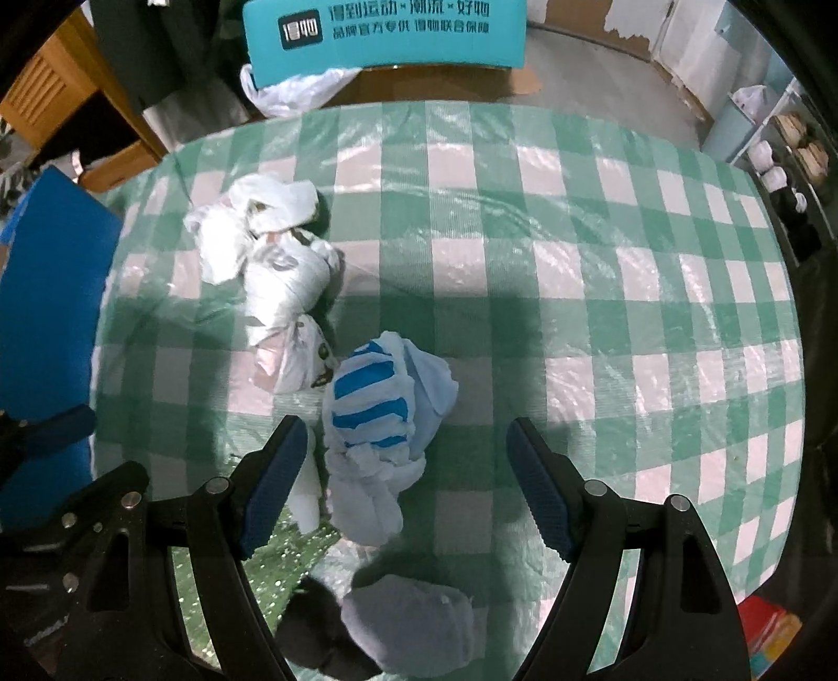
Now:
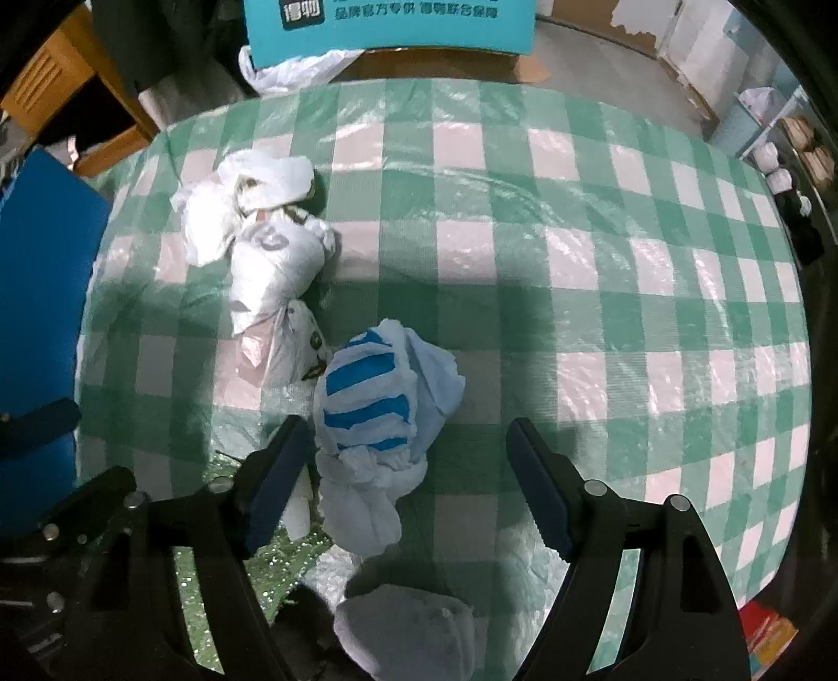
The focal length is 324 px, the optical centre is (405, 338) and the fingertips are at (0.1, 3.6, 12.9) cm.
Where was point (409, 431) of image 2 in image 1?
[408, 430]
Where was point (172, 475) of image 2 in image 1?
[188, 477]
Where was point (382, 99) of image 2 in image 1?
[379, 123]
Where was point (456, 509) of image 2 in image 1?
[456, 503]
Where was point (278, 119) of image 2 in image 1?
[282, 142]
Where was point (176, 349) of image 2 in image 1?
[192, 360]
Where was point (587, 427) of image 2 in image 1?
[575, 427]
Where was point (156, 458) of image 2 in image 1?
[173, 461]
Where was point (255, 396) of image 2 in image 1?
[267, 402]
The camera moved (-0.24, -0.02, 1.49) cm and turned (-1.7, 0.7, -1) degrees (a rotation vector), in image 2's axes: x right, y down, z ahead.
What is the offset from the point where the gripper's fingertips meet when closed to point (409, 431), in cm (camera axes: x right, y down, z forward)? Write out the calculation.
Match in image 1: (408, 430)
Lens distortion: small
Without the rotation = (408, 430) rotated by (1.7, -0.7, 1) degrees = (403, 420)
Parallax in y = 420 - 431 = -11 px
Pixels from centre = 420 - 338 = 82 px
Depth = (focal length * move down - pixels from centre * move ahead) / parallax = (324 * (-0.02) - 82 * 1.49) / (-11) = (-6.48 - 122.18) / (-11) = -128.66 / (-11) = 11.7 cm
Right of the camera = (x - centre x) * depth / focal length = (409 - 405) * 11.7 / 324 = 0.1 cm
Down from the camera = (y - centre y) * depth / focal length = (431 - 338) * 11.7 / 324 = 3.4 cm
From the fingertips = (right, down, depth) - fingertips = (0.1, 3.4, 11.7) - (0.1, 3.6, 12.9) = (0.0, -0.2, -1.2) cm
Would the fingertips close on that exact spot? yes
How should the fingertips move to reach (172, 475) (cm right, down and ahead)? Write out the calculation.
Match in image 1: (188, 477)
Lens distortion: too large to triangulate
Estimated depth: about 13.6 cm
Right of the camera: about -13.3 cm
Down from the camera: about 7.7 cm
From the fingertips = (right, down, depth) - fingertips = (-13.3, 7.7, 13.6) - (0.1, 3.6, 12.9) = (-13.4, 4.1, 0.7) cm
Would the fingertips close on that exact spot? no
